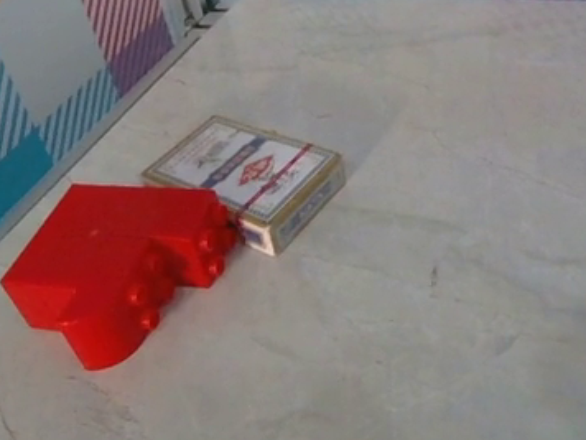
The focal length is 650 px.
From this vantage point, how far off is the red heart-shaped block at (x=114, y=276) (inches)? 10.2 in
What does the red heart-shaped block at (x=114, y=276) measure across (inches)? 3.5 in
What's the range from the camera to the card pack at (x=249, y=175) (inches)? 12.3 in
